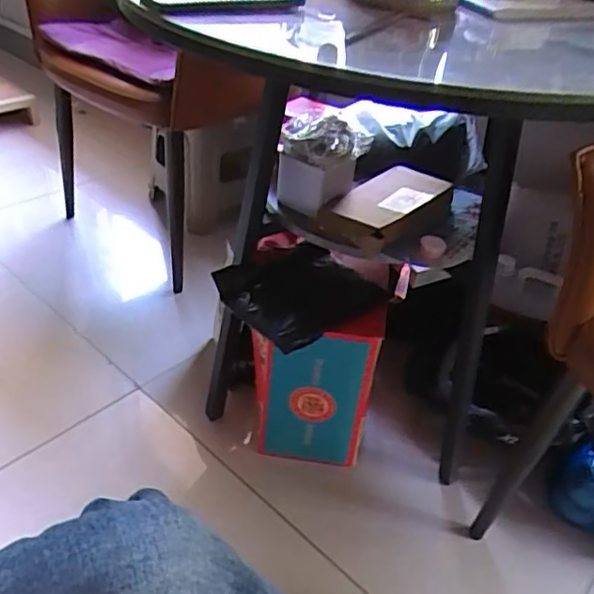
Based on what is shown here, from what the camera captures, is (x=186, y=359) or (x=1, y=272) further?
(x=1, y=272)

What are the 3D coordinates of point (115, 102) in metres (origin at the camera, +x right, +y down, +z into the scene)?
(-0.331, -0.354, 1.103)

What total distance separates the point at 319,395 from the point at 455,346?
0.887 feet

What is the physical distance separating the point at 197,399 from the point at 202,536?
723 mm

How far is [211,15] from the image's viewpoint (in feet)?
1.793

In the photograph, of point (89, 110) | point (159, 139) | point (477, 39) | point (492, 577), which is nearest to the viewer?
point (477, 39)

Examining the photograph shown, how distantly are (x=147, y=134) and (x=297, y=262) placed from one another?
0.887 meters

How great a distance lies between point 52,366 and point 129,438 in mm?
274

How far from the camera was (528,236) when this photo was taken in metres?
1.065

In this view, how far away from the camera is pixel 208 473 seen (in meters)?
1.014

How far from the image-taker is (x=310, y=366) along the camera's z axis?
889 mm

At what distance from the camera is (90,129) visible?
2111 millimetres

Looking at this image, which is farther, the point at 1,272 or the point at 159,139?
the point at 159,139

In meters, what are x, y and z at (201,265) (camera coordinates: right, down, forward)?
(-0.225, -0.074, 1.425)

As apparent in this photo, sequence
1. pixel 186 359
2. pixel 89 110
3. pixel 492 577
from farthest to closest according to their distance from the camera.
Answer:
pixel 89 110, pixel 186 359, pixel 492 577

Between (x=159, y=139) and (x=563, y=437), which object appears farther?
(x=159, y=139)

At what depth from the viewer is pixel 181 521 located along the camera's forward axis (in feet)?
1.303

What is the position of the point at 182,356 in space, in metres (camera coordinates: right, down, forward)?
(-0.225, 0.117, 1.190)

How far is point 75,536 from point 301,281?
0.595m

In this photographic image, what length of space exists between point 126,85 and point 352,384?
678mm

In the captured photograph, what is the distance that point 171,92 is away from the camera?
3.650 ft

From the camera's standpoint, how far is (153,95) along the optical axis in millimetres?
1107

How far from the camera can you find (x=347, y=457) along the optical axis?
99.7 cm
